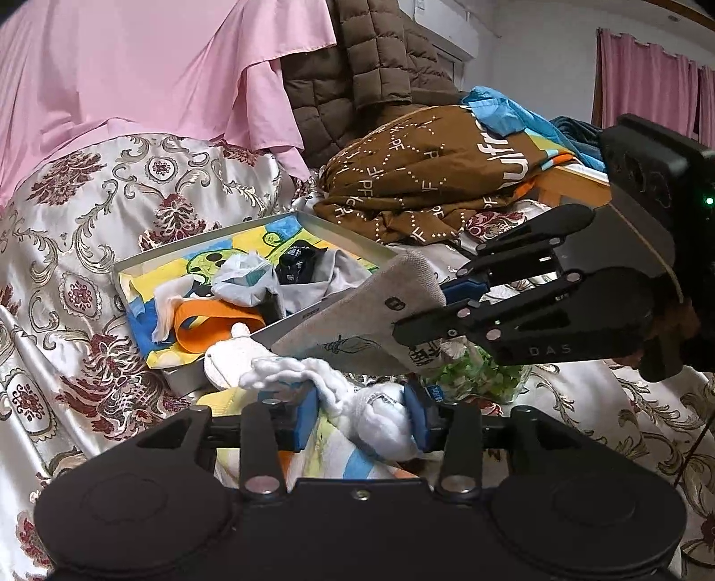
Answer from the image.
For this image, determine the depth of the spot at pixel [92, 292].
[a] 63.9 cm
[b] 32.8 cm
b
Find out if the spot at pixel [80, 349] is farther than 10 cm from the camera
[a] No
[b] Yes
b
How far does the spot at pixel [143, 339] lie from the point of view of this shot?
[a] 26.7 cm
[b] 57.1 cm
a
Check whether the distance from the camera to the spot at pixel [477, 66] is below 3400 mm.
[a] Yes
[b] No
a
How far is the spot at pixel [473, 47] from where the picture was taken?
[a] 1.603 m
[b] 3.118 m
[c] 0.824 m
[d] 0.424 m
a
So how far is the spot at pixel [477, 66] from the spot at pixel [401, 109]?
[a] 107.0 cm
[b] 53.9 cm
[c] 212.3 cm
c
